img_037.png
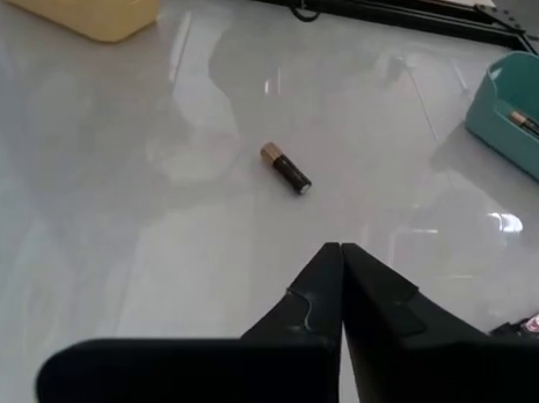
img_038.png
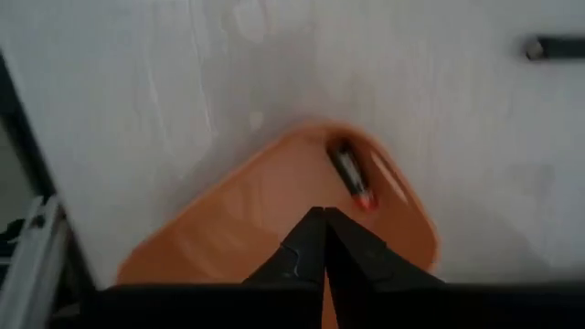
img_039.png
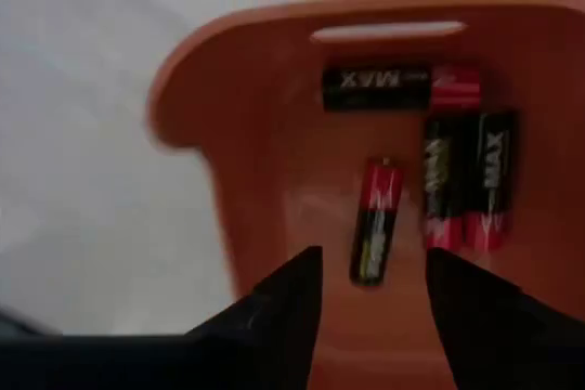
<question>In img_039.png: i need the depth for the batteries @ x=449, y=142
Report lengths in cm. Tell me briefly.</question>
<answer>I'd estimate 11.3 cm.</answer>
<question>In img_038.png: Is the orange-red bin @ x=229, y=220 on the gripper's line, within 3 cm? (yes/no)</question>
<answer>no</answer>
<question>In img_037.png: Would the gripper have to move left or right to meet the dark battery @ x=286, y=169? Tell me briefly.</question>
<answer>Left for the dark battery @ x=286, y=169.</answer>
